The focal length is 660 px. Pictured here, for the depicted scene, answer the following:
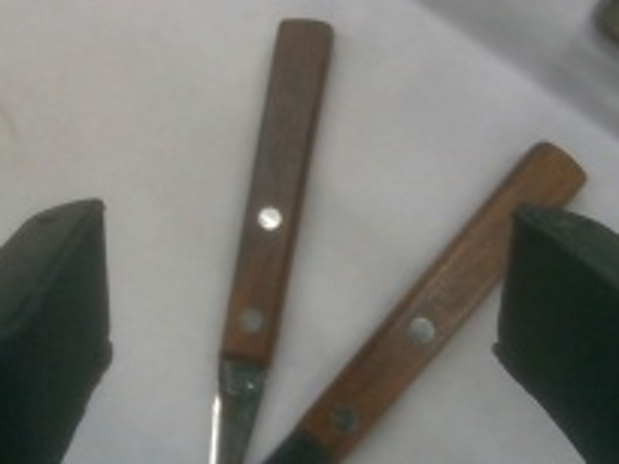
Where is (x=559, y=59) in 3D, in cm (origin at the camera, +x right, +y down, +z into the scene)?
(7.2, -5.0, 19.5)

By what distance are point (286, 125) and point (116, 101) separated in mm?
53

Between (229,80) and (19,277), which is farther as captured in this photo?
(229,80)

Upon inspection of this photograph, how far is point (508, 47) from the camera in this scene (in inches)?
7.72

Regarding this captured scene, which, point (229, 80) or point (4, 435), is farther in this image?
point (229, 80)

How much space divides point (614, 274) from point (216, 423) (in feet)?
0.366

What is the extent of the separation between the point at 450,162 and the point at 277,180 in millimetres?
49

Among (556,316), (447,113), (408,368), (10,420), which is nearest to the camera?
(10,420)

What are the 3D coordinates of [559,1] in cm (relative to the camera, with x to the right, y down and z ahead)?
(7.4, -6.9, 20.0)

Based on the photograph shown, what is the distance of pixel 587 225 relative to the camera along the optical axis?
0.096m

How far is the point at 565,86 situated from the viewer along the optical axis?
19.3 centimetres

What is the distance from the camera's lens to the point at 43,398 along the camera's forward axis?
0.241 feet

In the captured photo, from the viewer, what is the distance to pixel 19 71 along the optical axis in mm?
193

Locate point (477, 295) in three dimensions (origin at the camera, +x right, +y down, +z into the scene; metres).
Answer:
(0.041, 0.015, 0.167)

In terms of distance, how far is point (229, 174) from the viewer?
0.606ft

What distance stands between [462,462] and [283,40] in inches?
4.72

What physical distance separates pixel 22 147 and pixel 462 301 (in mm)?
130

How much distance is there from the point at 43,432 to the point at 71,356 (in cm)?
1.1

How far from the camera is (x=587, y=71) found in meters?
0.194

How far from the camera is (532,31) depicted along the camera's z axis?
19.8cm

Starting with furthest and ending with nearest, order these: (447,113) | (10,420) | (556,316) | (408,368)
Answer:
(447,113), (408,368), (556,316), (10,420)

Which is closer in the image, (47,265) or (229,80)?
(47,265)

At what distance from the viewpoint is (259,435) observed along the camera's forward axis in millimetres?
166
